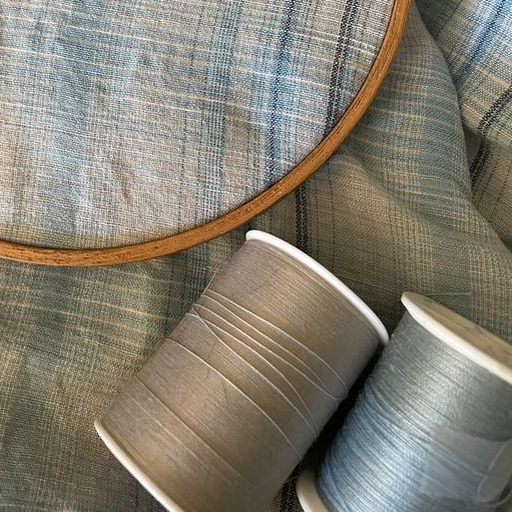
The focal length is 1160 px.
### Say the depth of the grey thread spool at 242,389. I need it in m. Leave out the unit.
0.242

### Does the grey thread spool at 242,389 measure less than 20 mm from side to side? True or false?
False

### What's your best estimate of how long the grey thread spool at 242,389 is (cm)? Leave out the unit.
6.0

